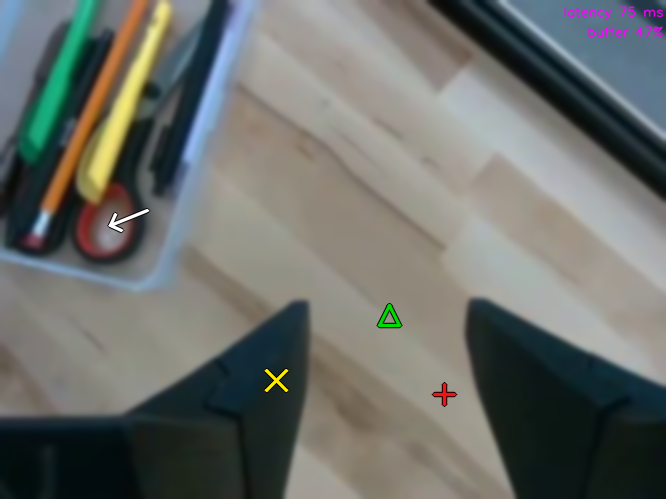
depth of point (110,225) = 27 cm.
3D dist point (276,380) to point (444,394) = 22 cm.
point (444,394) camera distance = 27 cm.
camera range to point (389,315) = 27 cm.
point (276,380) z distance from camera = 7 cm.
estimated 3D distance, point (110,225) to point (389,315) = 17 cm.
